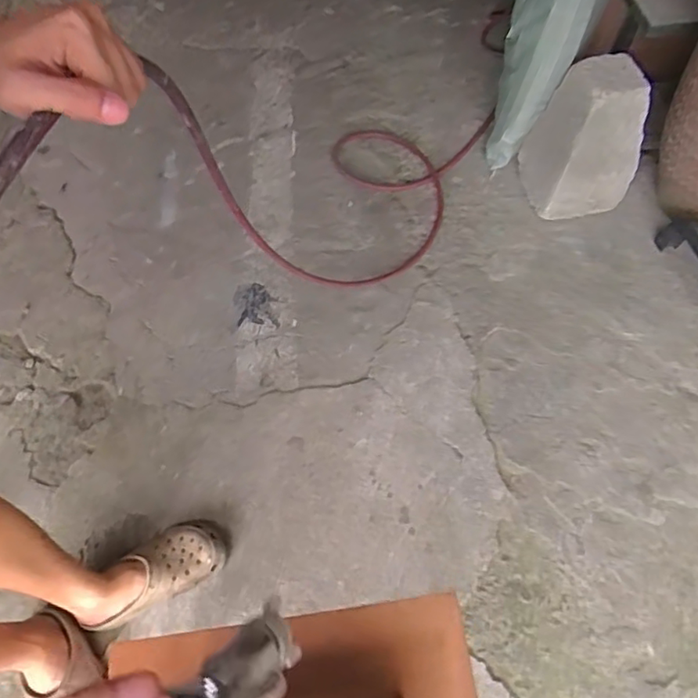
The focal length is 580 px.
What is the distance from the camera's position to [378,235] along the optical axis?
1367 millimetres

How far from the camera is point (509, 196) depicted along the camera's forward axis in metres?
1.443

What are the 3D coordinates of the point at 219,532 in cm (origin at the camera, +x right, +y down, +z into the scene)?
(-22.6, 32.0, 101.8)

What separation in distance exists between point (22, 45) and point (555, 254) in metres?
1.203

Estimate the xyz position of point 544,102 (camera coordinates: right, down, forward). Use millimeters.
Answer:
(442, -559, 1321)

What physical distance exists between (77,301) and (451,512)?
92.4cm

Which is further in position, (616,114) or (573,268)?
(573,268)

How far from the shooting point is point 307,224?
1.431m

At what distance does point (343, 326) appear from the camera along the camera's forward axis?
1244mm

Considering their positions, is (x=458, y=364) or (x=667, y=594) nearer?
(x=667, y=594)

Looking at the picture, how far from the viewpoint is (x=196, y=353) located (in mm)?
1227

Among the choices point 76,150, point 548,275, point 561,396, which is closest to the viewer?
point 561,396

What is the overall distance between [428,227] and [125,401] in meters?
0.783

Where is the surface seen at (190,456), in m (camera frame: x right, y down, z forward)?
(-0.304, 0.206, 1.118)

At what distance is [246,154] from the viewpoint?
151.7cm

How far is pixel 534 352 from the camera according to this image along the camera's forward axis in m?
1.220

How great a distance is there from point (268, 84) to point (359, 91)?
25.8 centimetres

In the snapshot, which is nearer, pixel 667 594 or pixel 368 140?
pixel 667 594

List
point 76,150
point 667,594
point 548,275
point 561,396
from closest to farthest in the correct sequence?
point 667,594 → point 561,396 → point 548,275 → point 76,150

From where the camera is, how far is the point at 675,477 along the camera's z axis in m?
1.086

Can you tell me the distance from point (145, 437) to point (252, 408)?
21.1 centimetres

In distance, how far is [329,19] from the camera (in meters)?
1.817

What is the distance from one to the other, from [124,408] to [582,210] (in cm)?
110.9
